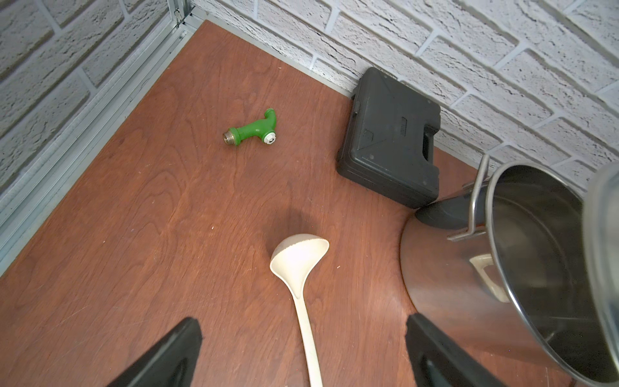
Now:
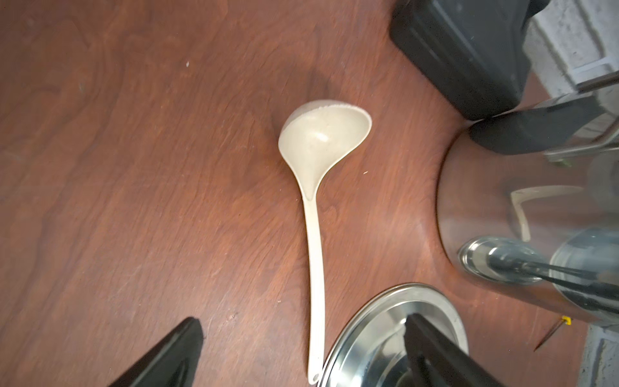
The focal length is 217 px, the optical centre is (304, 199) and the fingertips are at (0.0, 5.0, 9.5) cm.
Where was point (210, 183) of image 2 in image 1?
[229, 300]
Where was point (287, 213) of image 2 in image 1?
[284, 310]
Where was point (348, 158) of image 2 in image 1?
[322, 260]
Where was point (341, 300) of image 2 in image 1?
[338, 378]
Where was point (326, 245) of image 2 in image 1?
[317, 331]
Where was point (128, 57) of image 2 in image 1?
[180, 233]
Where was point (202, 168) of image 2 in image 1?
[224, 291]
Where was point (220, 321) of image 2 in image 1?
out of view
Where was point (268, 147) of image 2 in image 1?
[265, 266]
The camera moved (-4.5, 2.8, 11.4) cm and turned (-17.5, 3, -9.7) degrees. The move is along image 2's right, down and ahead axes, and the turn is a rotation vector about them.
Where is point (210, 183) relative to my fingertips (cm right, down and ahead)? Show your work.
Match in image 1: (229, 300)
Lens distortion: small, but non-square pixels can throw off triangulation
Estimated depth ≈ 19.5 cm
Right of the camera = (x − centre x) × depth / focal length = (210 − 304) × 19.5 / 217 = -8.4 cm
Down from the camera = (y − centre y) × depth / focal length = (183 − 199) × 19.5 / 217 = -1.4 cm
From the fingertips = (right, down, depth) − fingertips = (-8.4, -1.4, 19.5) − (0.0, 5.0, 9.5) = (-8.4, -6.4, 10.0) cm
Between the fingers? no
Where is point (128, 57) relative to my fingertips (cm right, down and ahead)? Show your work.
Match in image 1: (180, 233)
Lens distortion: small, but non-square pixels can throw off triangulation
Estimated depth ≈ 17.1 cm
Right of the camera ≈ -13.9 cm
Down from the camera ≈ -10.5 cm
From the fingertips = (right, down, depth) − fingertips = (-13.9, -10.5, 17.1) − (0.0, 5.0, 9.5) = (-13.9, -15.5, 7.6) cm
Between the fingers? no
